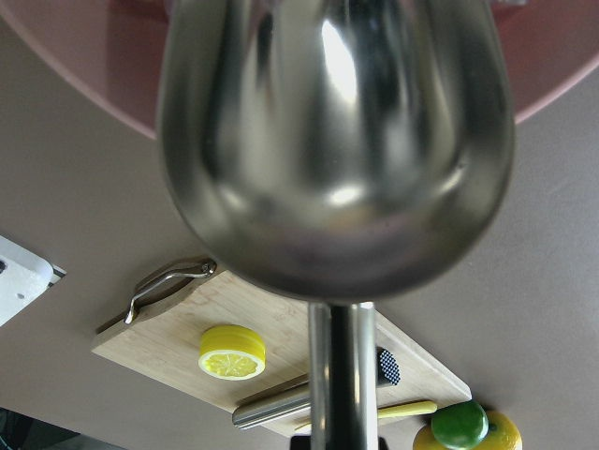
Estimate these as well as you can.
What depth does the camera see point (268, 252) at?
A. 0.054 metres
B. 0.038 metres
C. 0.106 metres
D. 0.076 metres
C.
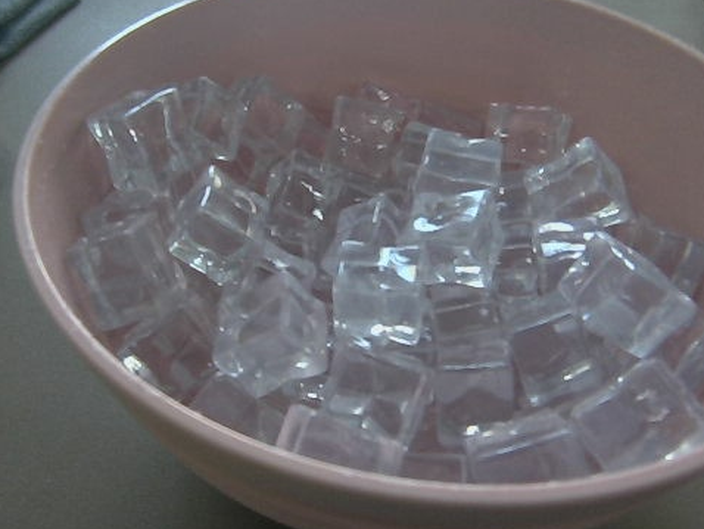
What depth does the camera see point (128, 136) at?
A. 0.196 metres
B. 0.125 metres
A.
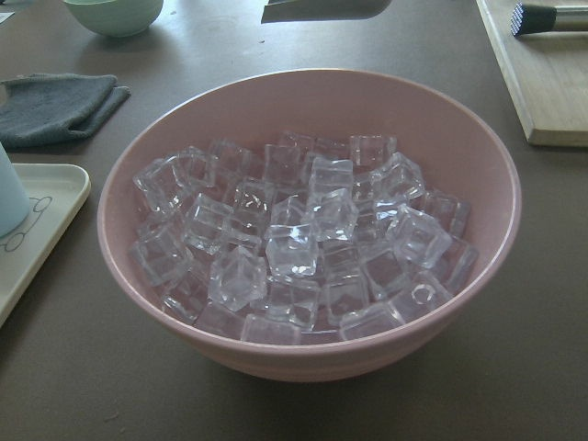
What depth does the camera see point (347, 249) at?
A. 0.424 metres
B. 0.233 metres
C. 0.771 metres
B.
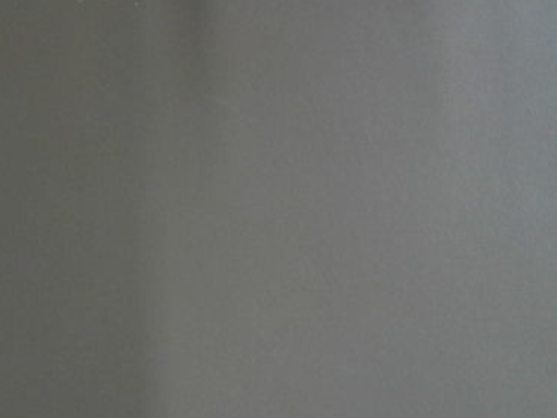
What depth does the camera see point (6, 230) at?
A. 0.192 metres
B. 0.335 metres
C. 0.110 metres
B.
